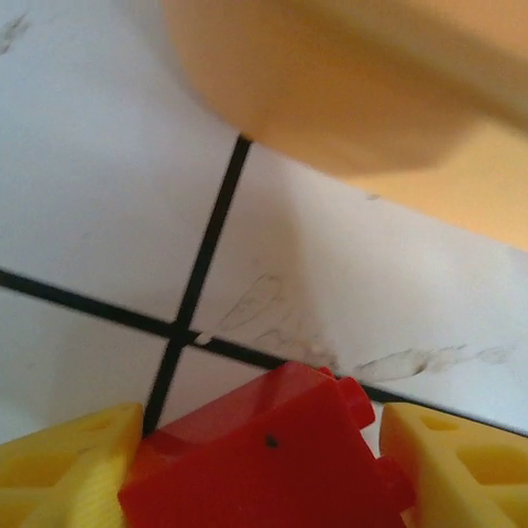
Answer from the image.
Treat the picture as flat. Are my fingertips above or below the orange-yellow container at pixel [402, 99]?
below
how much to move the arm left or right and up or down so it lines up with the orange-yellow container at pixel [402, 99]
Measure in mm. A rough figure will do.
17 right, then 67 up
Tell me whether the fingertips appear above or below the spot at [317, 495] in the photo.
above
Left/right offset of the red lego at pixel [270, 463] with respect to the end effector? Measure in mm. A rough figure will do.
1 right
